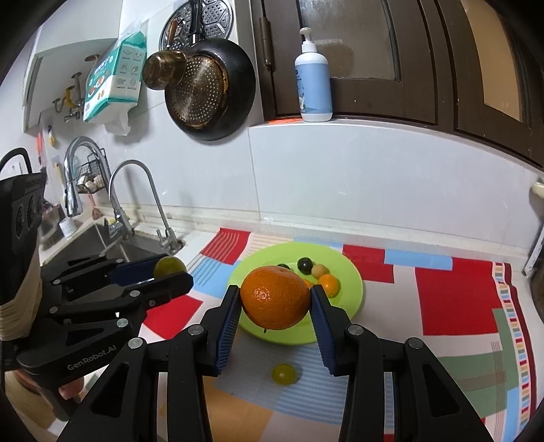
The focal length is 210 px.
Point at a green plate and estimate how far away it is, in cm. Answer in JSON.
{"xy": [288, 254], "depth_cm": 39.9}
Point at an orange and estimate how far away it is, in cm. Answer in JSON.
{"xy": [274, 295], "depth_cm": 10.4}
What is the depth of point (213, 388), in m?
0.202
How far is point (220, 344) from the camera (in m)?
0.072
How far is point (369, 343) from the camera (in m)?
0.066
